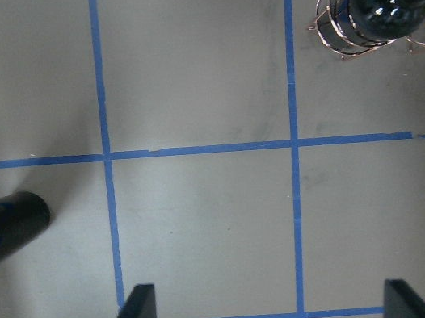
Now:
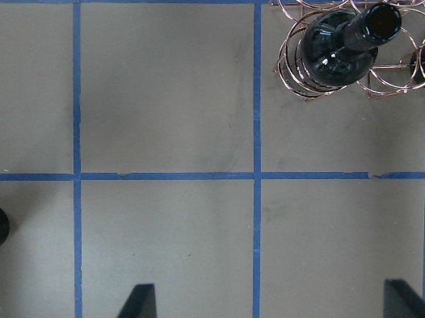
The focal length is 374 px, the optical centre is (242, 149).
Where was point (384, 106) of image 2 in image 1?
out of view
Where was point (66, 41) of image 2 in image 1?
[82, 12]
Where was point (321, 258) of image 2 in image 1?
[365, 224]
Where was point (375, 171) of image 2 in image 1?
[419, 130]
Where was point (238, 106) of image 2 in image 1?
[270, 70]
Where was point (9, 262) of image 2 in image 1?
[46, 247]
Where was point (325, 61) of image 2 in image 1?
[379, 11]
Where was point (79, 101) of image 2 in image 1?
[102, 76]
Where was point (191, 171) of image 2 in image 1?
[225, 143]
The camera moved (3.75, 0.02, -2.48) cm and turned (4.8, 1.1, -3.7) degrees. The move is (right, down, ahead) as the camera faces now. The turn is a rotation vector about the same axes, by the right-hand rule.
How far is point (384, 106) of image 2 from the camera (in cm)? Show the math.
In image 1: out of view, so can't triangulate
Estimated depth ≈ 51.0 cm
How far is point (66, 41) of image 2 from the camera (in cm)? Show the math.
In image 1: (82, 12)
Lens distortion: small
Corrected for the turn = (82, 12) rotated by (-4.8, -1.1, 3.7) degrees = (86, 36)
Shift in x = 86 - 66 = 20 px
Pixels from centre = 86 - 242 = -156 px
Depth = (focal length · move right - pixels from centre · move ahead) / shift = (374 · 3.75 - (-156) · (-2.48)) / 20 = (1402.5 - 386.88) / 20 = 1015.62 / 20 = 50.8 cm
